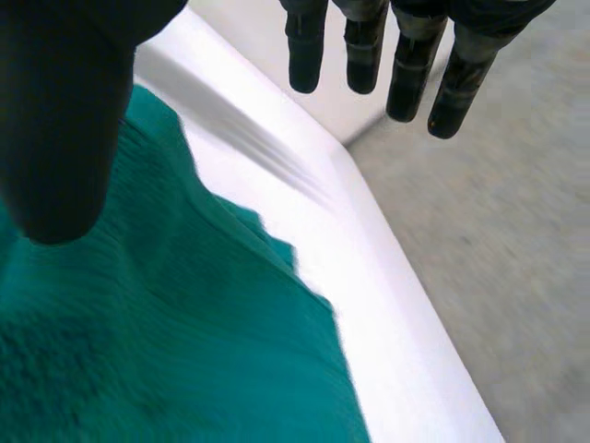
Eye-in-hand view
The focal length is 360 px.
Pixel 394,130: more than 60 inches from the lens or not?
no
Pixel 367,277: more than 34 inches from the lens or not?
no
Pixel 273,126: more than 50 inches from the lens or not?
no
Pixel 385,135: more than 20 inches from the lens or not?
yes
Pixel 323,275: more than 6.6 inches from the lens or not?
yes
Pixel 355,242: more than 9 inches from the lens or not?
yes
